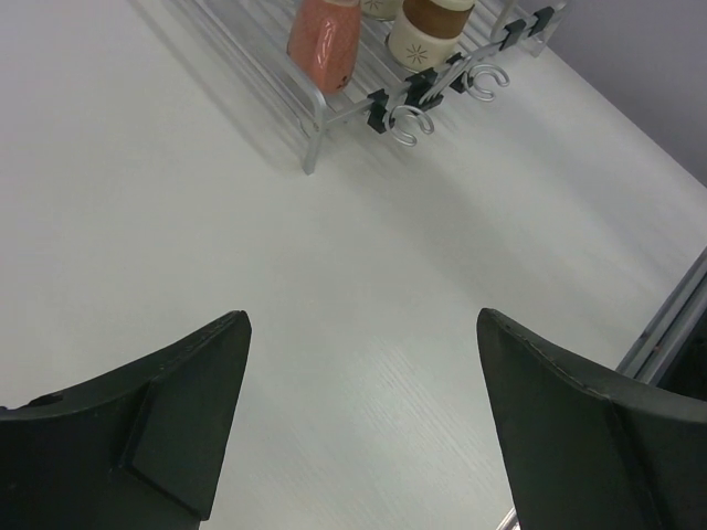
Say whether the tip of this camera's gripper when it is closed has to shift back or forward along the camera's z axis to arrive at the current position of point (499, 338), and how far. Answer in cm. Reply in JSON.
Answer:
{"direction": "back", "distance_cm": 2.5}

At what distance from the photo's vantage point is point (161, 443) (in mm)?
86

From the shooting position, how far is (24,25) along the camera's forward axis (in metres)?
0.434

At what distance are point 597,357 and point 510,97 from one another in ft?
1.127

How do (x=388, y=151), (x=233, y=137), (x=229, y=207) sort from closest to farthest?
1. (x=229, y=207)
2. (x=233, y=137)
3. (x=388, y=151)

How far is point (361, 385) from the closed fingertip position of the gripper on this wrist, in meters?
0.225

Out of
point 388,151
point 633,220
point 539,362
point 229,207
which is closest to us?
point 539,362

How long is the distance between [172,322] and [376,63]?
388mm

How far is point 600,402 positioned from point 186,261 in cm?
35.4

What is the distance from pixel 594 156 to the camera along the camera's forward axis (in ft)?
1.819

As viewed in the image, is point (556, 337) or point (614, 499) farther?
point (556, 337)

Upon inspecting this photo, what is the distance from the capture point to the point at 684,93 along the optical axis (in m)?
0.587

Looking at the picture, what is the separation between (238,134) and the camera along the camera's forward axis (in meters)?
0.439

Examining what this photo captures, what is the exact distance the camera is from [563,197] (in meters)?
0.509

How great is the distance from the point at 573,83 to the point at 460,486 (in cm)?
56.1

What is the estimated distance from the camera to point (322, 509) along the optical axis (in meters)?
0.314

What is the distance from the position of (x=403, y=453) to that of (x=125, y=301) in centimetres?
25.4

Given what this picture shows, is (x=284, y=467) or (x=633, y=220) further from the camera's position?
(x=633, y=220)

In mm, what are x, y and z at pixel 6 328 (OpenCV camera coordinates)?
(-262, 47, 316)

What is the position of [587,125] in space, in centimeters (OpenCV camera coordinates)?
(30.8, -19.0, 57.8)

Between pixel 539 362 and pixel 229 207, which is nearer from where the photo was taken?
pixel 539 362

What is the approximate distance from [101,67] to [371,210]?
0.312 metres

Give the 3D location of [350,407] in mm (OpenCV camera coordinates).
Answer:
(-7, 116, 350)

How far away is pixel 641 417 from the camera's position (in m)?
0.061

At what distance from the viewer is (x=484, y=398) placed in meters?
0.380

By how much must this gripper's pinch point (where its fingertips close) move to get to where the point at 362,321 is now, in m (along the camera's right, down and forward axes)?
(0.002, 0.031, 0.234)

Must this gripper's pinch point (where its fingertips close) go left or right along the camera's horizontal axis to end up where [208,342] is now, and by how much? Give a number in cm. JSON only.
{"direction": "left", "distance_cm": 4.0}
